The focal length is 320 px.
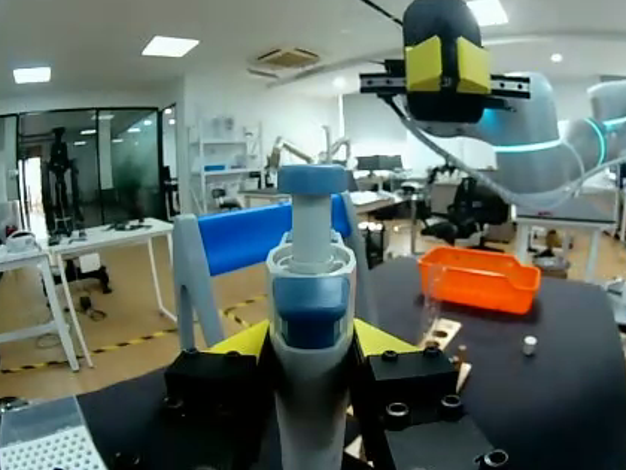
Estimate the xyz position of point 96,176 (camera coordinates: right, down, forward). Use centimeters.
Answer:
(-381.6, -93.1, 455.8)

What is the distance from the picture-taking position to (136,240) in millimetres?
1592

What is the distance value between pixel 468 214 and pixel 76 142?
586.9cm

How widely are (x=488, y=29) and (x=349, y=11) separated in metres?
1.695

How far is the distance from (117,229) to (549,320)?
2083mm

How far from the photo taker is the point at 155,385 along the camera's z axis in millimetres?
417

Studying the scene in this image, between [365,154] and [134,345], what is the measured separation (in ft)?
18.341

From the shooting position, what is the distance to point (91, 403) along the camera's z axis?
1.109 feet

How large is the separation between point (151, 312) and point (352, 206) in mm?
2232

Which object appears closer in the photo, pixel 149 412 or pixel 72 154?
pixel 149 412

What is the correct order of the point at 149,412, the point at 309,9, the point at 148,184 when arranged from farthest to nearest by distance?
1. the point at 148,184
2. the point at 309,9
3. the point at 149,412

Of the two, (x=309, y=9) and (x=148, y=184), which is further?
(x=148, y=184)

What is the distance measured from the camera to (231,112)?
499.5 centimetres

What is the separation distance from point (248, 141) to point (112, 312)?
3869mm

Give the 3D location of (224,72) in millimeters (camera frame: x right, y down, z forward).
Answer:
(-1452, -2623, 4527)

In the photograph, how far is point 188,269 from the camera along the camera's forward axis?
12.69 inches

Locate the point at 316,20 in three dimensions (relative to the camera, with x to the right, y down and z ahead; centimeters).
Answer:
(4.8, -229.7, 284.3)

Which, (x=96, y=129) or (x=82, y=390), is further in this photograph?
(x=96, y=129)

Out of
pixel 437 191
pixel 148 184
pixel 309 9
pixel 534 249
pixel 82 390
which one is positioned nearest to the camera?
pixel 82 390

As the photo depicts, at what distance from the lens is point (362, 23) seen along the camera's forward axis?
2.914 metres

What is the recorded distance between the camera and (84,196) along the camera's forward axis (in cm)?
442.4

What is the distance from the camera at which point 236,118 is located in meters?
5.069

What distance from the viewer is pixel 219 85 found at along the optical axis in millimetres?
4759
